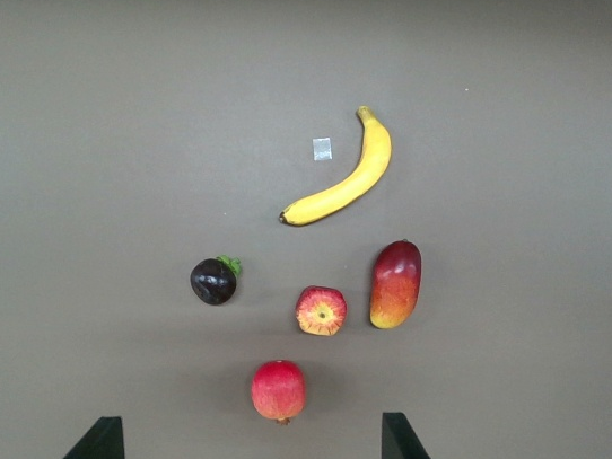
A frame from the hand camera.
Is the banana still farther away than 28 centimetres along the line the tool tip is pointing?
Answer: yes
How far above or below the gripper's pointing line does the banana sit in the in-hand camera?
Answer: 9.5 centimetres up
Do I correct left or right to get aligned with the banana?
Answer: right
